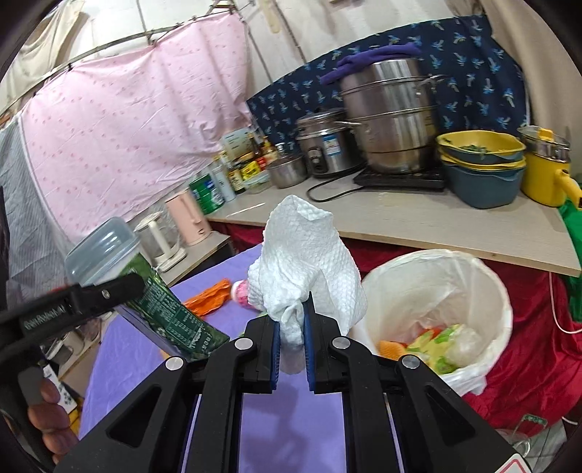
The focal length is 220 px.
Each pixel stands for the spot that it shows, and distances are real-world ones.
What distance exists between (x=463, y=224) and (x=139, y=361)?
77.3 centimetres

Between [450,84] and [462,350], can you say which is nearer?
[462,350]

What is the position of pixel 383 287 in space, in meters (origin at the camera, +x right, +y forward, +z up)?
(0.160, 0.370, -0.076)

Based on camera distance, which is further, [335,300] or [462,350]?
[462,350]

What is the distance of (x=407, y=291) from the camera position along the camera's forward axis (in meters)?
0.395

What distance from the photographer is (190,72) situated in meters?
0.891

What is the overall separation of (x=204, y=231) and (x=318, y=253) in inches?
37.43

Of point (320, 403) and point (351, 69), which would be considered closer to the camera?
point (320, 403)

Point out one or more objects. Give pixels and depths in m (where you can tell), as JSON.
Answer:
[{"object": "crumpled white paper towel", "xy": [305, 254], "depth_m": 0.134}, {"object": "trash bin", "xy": [502, 290]}]

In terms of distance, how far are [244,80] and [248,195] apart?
2.562 ft

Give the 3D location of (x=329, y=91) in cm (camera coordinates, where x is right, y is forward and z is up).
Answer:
(16.7, 84.3, 69.7)

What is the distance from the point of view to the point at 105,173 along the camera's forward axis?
74.1 cm

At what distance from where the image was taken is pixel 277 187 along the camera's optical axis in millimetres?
1002

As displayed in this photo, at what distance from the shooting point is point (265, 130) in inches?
51.17

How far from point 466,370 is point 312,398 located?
19.9cm

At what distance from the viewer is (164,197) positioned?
3.306 ft

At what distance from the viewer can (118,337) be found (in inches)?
19.22

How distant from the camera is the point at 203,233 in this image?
98.1cm
